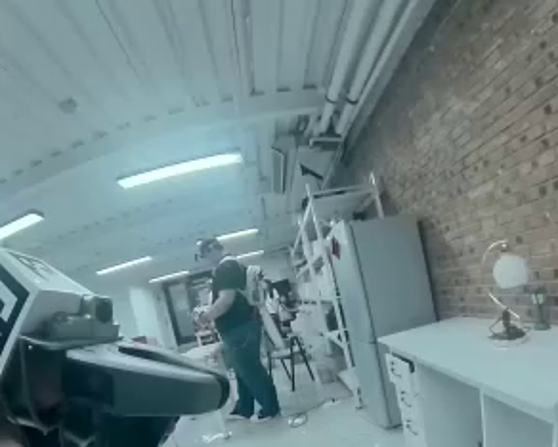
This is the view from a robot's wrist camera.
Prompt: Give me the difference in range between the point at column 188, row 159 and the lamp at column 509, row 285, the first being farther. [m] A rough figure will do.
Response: 1.9 m more distance.

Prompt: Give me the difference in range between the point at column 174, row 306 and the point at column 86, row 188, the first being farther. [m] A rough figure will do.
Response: 0.5 m more distance.

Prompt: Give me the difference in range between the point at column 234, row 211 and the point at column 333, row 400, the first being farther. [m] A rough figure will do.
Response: 2.1 m more distance.

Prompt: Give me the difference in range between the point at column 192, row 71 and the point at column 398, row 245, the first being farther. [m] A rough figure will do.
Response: 0.4 m more distance.

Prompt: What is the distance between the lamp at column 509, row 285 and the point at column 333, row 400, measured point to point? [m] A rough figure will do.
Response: Estimated: 2.2 m.

